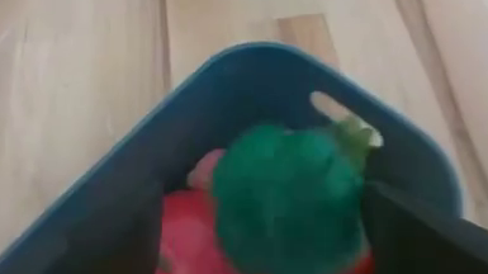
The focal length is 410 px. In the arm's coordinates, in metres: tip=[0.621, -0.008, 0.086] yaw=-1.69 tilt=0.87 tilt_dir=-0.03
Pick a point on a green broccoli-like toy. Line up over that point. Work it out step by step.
Green broccoli-like toy: at (285, 203)
Going straight down, the gripper lands at: (270, 202)
Gap right in the picture ≈ 0.004 m
Gap up in the picture ≈ -0.001 m
Picture right, in the arm's axes = (cos(yaw), sin(yaw)) = (cos(-1.69), sin(-1.69)) = (-0.119, -0.993)
Picture up, in the arm's axes = (-sin(yaw), cos(yaw)) = (0.993, -0.119)
Move = gap right * picture right + gap up * picture up = 0.004 * (-0.119, -0.993) + (-0.001) * (0.993, -0.119) = (-0.001, -0.004) m
Target = tip + move = (0.621, -0.008) + (-0.001, -0.004) = (0.620, -0.012) m
Length of the move = sqrt((-0.001)^2 + (-0.004)^2) = 0.004 m
Lined up to begin with (within 0.02 m)? 0.004 < 0.02, so yes
